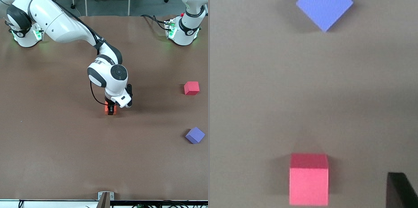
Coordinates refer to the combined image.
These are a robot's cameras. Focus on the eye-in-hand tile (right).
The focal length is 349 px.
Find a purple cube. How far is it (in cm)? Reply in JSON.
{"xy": [323, 3], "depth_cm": 50.4}
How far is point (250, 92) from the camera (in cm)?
57.7
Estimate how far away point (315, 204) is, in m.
0.541
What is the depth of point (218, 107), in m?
0.580
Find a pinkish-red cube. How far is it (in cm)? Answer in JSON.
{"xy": [310, 179], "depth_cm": 53.5}
